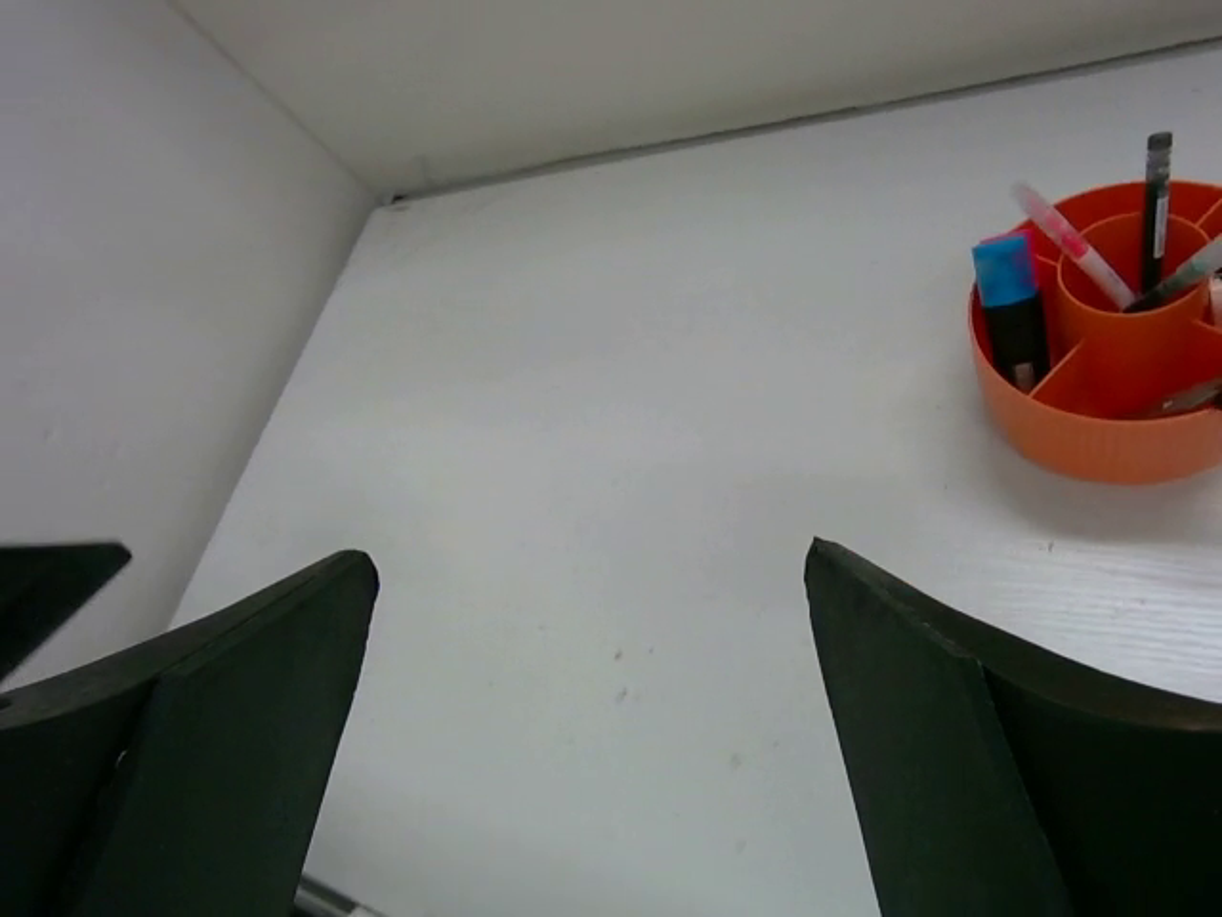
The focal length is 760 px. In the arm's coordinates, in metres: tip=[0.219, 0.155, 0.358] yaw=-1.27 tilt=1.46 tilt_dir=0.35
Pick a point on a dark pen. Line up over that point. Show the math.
Dark pen: pixel (1158, 182)
Where the gripper would land: (898, 802)
Gap right in the picture ≈ 0.189 m
Gap up in the picture ≈ 0.226 m
Picture right, in the arm's axes = (cos(yaw), sin(yaw)) = (cos(-1.27), sin(-1.27)) = (0.296, -0.955)
Picture up, in the arm's axes = (-sin(yaw), cos(yaw)) = (0.955, 0.296)
Move = gap right · picture right + gap up · picture up = 0.189 · (0.296, -0.955) + 0.226 · (0.955, 0.296) = (0.272, -0.114) m
Goal = tip + move = (0.219, 0.155) + (0.272, -0.114) = (0.491, 0.041) m
Distance to move = √(0.272² + (-0.114)²) = 0.295 m
Lined up already (within 0.02 m)? 0.295 ≥ 0.02, so no
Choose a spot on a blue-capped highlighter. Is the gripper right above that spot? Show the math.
Blue-capped highlighter: pixel (1007, 306)
Where the gripper would land: (898, 802)
Gap right in the picture ≈ 0.121 m
Gap up in the picture ≈ 0.217 m
Picture right, in the arm's axes = (cos(yaw), sin(yaw)) = (cos(-1.27), sin(-1.27)) = (0.296, -0.955)
Picture up, in the arm's axes = (-sin(yaw), cos(yaw)) = (0.955, 0.296)
Move = gap right · picture right + gap up · picture up = 0.121 · (0.296, -0.955) + 0.217 · (0.955, 0.296) = (0.243, -0.051) m
Goal = tip + move = (0.219, 0.155) + (0.243, -0.051) = (0.462, 0.104) m
Distance to move = √(0.243² + (-0.051)²) = 0.248 m
Lined up (within 0.02 m)? 0.248 ≥ 0.02, so no
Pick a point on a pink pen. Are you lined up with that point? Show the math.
Pink pen: pixel (1070, 241)
Where the gripper would land: (898, 802)
Gap right in the picture ≈ 0.151 m
Gap up in the picture ≈ 0.216 m
Picture right, in the arm's axes = (cos(yaw), sin(yaw)) = (cos(-1.27), sin(-1.27)) = (0.296, -0.955)
Picture up, in the arm's axes = (-sin(yaw), cos(yaw)) = (0.955, 0.296)
Move = gap right · picture right + gap up · picture up = 0.151 · (0.296, -0.955) + 0.216 · (0.955, 0.296) = (0.251, -0.080) m
Goal = tip + move = (0.219, 0.155) + (0.251, -0.080) = (0.470, 0.075) m
Distance to move = √(0.251² + (-0.080)²) = 0.263 m
Lined up (within 0.02 m)? 0.263 ≥ 0.02, so no
